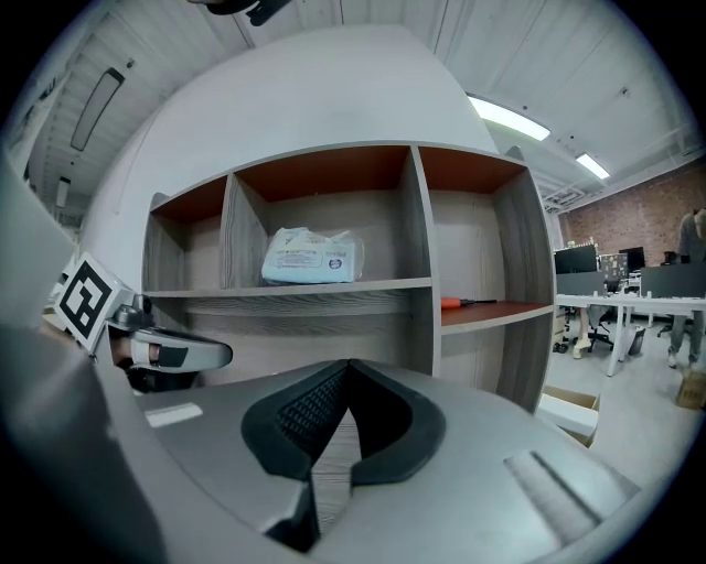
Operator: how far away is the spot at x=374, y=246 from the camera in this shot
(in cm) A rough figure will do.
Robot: Around 33 cm.
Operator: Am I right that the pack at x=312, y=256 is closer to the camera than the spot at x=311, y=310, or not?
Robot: Yep.
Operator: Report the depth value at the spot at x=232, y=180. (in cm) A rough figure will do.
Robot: Around 22 cm.
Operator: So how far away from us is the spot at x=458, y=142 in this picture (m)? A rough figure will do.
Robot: Around 0.33 m.
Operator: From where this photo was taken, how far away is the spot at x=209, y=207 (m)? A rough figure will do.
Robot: Around 0.31 m.
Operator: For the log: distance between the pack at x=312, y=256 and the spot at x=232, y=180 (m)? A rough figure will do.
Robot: Around 0.21 m.
